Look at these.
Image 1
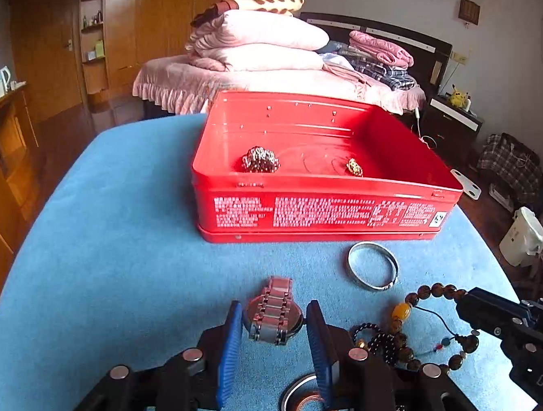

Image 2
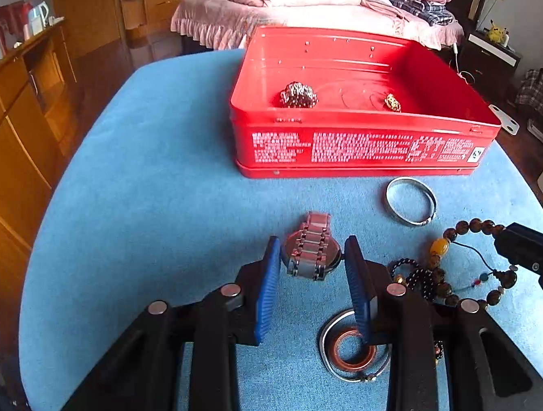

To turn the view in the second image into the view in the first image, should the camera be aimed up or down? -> Up
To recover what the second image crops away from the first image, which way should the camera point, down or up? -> Up
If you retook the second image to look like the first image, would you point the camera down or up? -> Up
